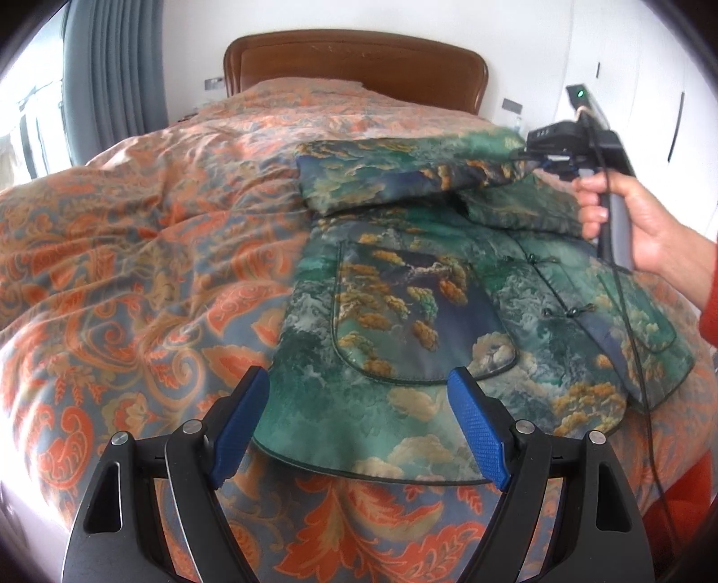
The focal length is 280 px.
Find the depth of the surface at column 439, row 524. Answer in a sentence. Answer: The camera sees the surface at column 439, row 524 at a depth of 11.9 centimetres.
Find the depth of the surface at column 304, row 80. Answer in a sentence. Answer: The camera sees the surface at column 304, row 80 at a depth of 116.6 centimetres.
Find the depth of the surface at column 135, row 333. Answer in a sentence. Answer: The camera sees the surface at column 135, row 333 at a depth of 17.9 centimetres.
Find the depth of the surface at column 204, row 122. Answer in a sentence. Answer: The camera sees the surface at column 204, row 122 at a depth of 79.9 centimetres.
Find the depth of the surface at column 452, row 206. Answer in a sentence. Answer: The camera sees the surface at column 452, row 206 at a depth of 33.4 centimetres.
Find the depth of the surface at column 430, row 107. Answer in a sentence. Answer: The camera sees the surface at column 430, row 107 at a depth of 131.7 centimetres.
